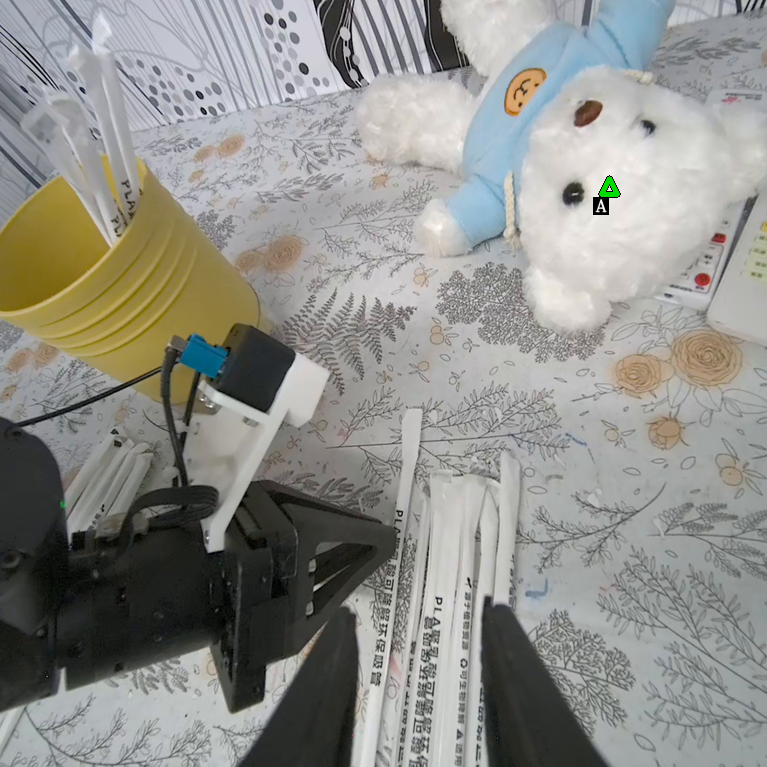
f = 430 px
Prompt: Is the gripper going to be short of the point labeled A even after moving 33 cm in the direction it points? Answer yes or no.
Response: No.

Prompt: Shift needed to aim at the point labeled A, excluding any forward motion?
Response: That's 10.1 cm to the right and 7.3 cm up.

